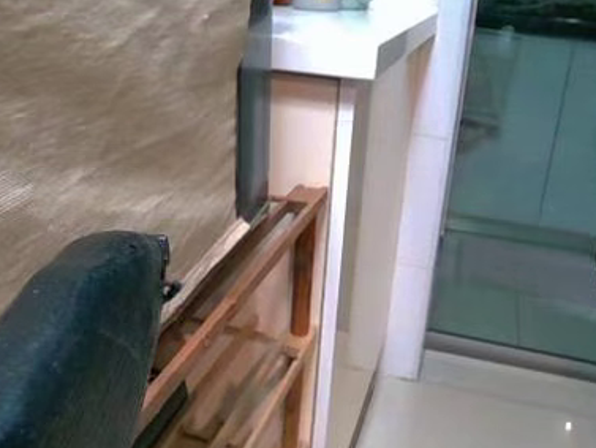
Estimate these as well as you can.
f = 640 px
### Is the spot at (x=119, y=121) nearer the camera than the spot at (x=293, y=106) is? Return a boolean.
True

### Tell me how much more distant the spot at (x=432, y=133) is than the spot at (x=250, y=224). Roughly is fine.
Estimated 515 millimeters.

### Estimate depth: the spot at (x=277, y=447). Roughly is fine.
Roughly 796 millimeters from the viewpoint.

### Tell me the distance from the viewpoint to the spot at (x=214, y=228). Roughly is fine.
Somewhere near 461 millimeters.

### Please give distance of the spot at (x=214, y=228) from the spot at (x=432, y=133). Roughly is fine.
That's roughly 685 millimeters.

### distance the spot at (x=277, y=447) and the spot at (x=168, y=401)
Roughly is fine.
Somewhere around 387 millimeters.

